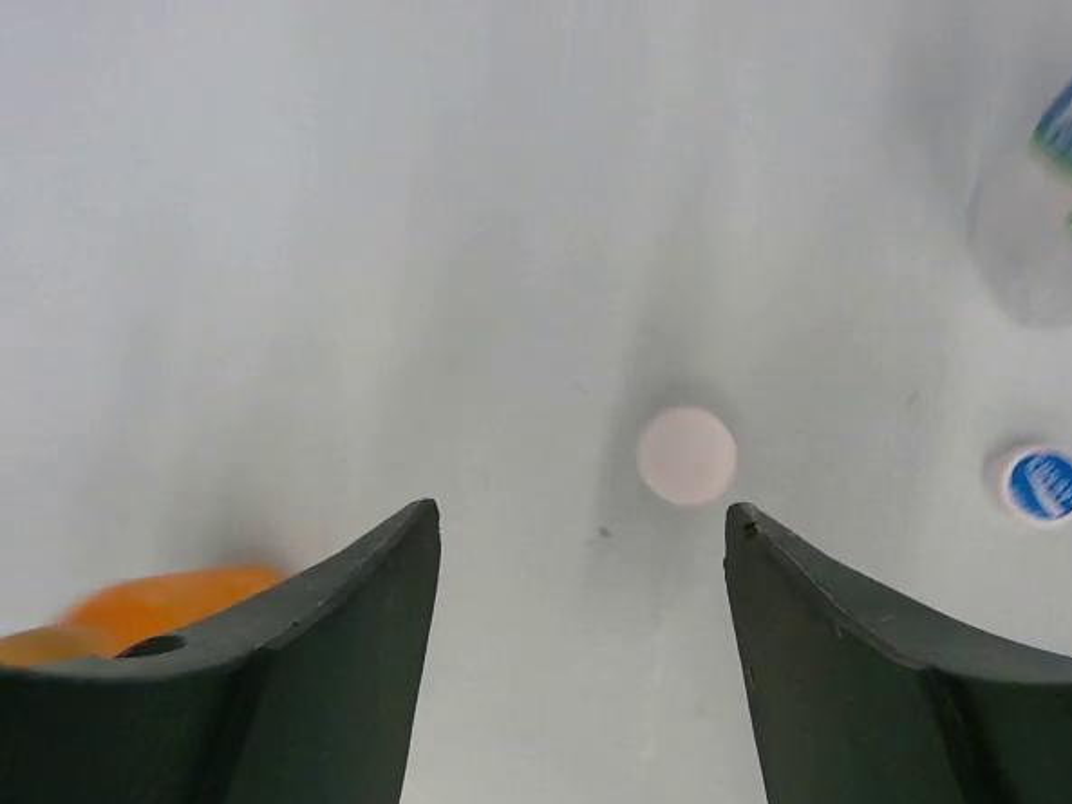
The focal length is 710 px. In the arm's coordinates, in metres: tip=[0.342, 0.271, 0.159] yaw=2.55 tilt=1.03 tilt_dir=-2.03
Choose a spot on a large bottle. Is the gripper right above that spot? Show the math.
Large bottle: pixel (1067, 206)
Spot straight below the gripper: (665, 522)
Gap right in the picture ~ 0.128 m
Gap up in the picture ~ 0.089 m
Picture right, in the arm's axes = (cos(yaw), sin(yaw)) = (cos(2.55), sin(2.55)) = (-0.830, 0.558)
Picture up, in the arm's axes = (-sin(yaw), cos(yaw)) = (-0.558, -0.830)
Move = gap right * picture right + gap up * picture up = 0.128 * (-0.830, 0.558) + 0.089 * (-0.558, -0.830) = (-0.156, -0.002) m
Goal = tip + move = (0.342, 0.271) + (-0.156, -0.002) = (0.186, 0.269) m
Distance to move = sqrt((-0.156)**2 + (-0.002)**2) = 0.156 m
Lined up (within 0.02 m)? 0.156 >= 0.02, so no
